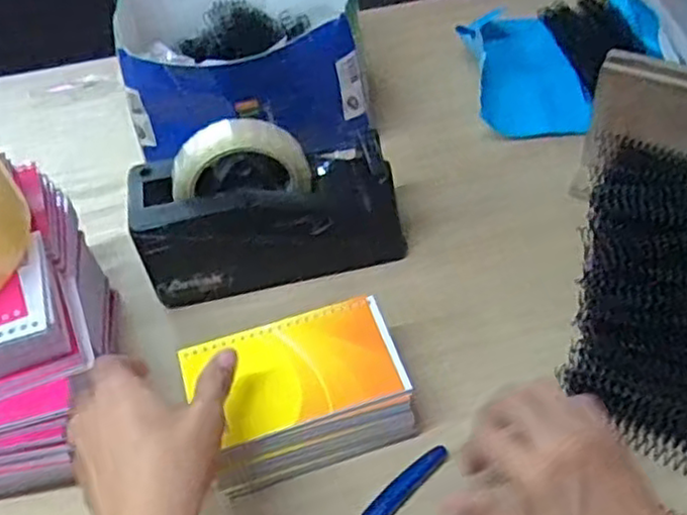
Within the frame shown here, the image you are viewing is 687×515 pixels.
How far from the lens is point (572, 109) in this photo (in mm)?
725

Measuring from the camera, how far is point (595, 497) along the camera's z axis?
36.6cm

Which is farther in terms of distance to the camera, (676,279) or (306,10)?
(306,10)

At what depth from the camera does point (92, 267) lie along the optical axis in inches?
22.50

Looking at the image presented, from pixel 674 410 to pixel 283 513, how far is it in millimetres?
275

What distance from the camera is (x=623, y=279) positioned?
50.9 centimetres

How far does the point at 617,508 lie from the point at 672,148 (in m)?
0.348

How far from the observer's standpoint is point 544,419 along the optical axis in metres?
0.401

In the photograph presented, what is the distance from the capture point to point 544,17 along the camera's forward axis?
86.5 centimetres

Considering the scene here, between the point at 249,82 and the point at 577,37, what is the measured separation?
0.437m

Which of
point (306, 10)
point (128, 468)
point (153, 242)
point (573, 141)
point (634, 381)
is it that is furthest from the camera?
point (306, 10)

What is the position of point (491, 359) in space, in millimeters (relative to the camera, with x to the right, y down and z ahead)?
(113, 78, 535)

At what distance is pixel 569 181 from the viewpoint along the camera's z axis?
2.179 ft

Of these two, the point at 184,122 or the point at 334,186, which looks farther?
the point at 184,122

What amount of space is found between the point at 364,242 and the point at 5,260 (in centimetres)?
27.2

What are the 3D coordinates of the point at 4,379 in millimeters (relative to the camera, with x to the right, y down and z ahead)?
(-202, 73, 430)

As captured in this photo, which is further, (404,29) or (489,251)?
(404,29)

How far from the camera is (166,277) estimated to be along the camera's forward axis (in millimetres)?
573

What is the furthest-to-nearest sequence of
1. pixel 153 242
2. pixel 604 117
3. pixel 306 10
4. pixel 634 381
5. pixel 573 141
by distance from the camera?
pixel 306 10 > pixel 573 141 > pixel 604 117 > pixel 153 242 > pixel 634 381

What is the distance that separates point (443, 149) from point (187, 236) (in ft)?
1.050

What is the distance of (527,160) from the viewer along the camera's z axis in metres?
0.717

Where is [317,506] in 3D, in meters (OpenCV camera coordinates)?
(-0.017, 0.169, 0.481)

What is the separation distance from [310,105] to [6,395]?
14.39 inches
